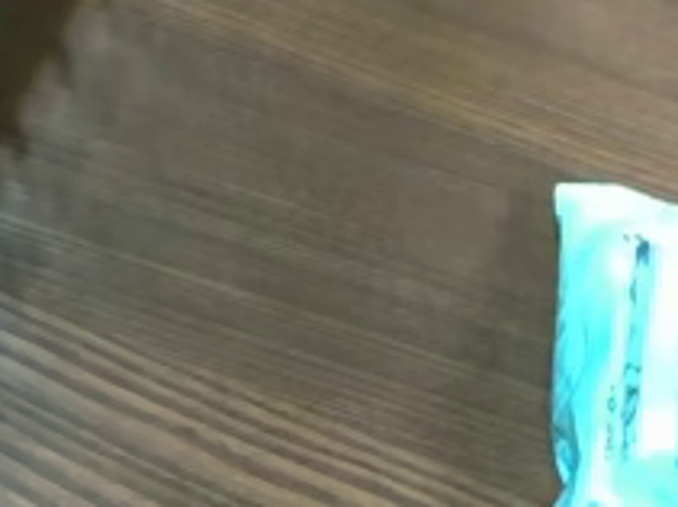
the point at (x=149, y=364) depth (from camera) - 28 centimetres.
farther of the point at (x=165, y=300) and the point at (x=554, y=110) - The point at (x=554, y=110).
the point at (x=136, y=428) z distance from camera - 27 centimetres.
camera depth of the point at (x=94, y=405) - 27 centimetres.
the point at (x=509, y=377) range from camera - 31 centimetres.
